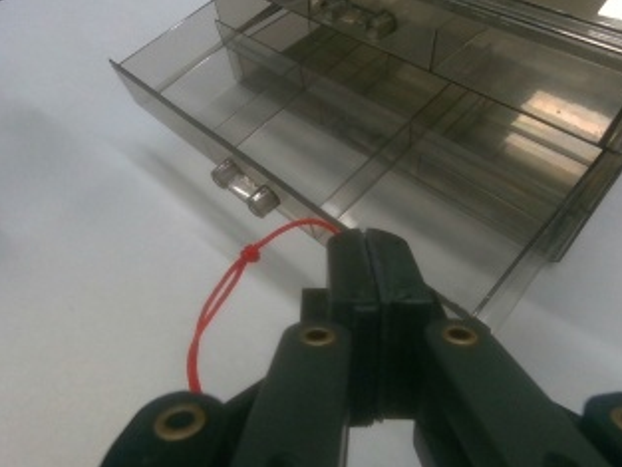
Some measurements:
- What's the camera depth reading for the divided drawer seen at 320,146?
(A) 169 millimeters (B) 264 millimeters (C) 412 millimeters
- (B) 264 millimeters
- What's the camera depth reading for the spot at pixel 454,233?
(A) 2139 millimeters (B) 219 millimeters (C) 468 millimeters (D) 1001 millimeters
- (B) 219 millimeters
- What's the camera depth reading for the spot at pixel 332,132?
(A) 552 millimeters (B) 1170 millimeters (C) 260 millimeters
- (C) 260 millimeters
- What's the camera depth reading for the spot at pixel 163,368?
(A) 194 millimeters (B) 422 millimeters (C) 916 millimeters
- (A) 194 millimeters
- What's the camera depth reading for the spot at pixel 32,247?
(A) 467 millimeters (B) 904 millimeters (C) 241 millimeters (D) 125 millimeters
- (C) 241 millimeters
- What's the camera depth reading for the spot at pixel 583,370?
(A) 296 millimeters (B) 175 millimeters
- (B) 175 millimeters
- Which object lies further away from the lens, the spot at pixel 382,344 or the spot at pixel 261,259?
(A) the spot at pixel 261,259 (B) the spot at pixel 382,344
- (A) the spot at pixel 261,259
